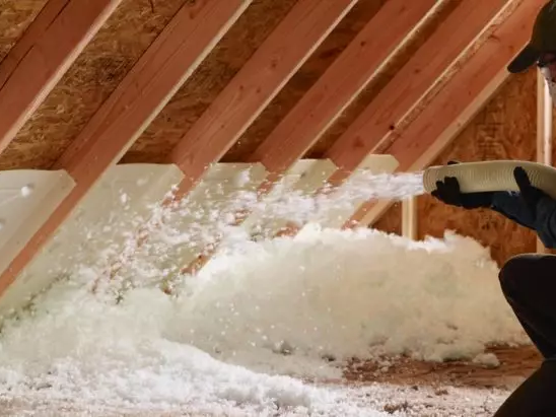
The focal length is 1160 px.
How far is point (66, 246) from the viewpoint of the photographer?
12.6 ft

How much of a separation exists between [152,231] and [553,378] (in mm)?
2089

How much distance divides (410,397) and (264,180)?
106 cm

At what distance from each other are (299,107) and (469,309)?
1338 mm

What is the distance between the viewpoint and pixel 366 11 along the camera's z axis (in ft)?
12.8

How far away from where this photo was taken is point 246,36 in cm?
343

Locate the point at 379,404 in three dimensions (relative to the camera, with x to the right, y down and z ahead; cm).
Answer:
(30, 57, 341)

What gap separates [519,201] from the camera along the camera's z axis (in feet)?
6.88

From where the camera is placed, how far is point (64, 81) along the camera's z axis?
9.53 ft

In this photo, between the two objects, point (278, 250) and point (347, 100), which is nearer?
point (347, 100)

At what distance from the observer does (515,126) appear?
553 centimetres

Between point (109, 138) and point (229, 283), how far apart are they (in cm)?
165

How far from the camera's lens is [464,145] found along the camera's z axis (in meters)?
5.67

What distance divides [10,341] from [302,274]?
1412 millimetres

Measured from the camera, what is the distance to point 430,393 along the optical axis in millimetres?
3610

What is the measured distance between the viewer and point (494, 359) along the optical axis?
4.15 metres

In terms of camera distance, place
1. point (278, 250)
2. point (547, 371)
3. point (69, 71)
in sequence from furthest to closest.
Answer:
point (278, 250), point (69, 71), point (547, 371)

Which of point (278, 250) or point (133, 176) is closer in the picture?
point (133, 176)

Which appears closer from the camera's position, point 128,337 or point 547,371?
point 547,371

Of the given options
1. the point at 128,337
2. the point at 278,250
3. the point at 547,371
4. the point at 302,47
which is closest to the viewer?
the point at 547,371

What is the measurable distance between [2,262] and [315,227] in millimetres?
2082

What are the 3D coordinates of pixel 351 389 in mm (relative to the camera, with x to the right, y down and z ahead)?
(231, 568, 3651)

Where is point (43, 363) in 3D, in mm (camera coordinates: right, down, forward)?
(-746, 494, 3741)
